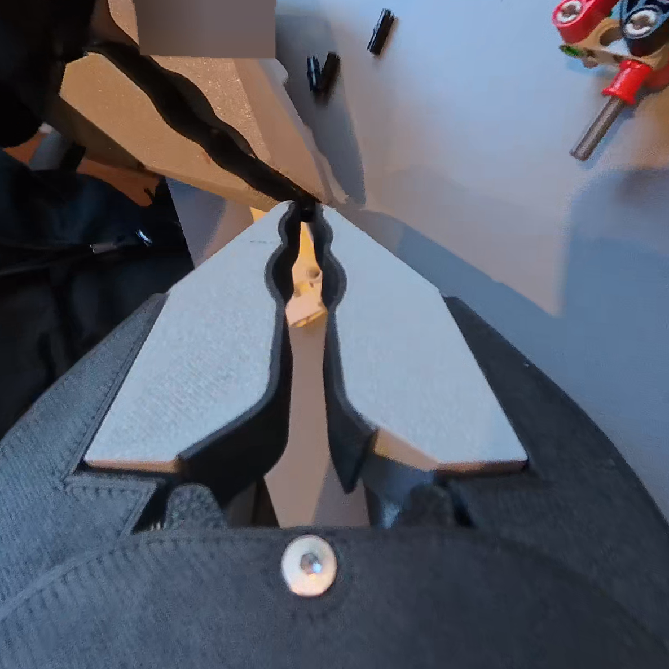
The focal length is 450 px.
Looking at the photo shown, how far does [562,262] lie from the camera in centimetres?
12.7

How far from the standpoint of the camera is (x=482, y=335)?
0.090 metres

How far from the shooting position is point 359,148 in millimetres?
172

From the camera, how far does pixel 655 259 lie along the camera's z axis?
114 millimetres

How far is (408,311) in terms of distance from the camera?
93 millimetres

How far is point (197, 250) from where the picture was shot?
0.243 metres

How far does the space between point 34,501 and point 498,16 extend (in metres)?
0.173

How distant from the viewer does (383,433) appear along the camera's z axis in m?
0.073

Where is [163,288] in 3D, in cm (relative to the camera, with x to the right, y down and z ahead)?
(-11.0, -3.3, 28.4)

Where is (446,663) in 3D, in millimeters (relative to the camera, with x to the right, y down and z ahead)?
(10, 30, 50)

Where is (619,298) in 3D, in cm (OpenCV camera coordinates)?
(7.1, -1.1, 11.9)

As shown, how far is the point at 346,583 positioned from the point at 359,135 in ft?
0.522

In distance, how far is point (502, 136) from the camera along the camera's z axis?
5.35 inches

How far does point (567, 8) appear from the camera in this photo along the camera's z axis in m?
0.098
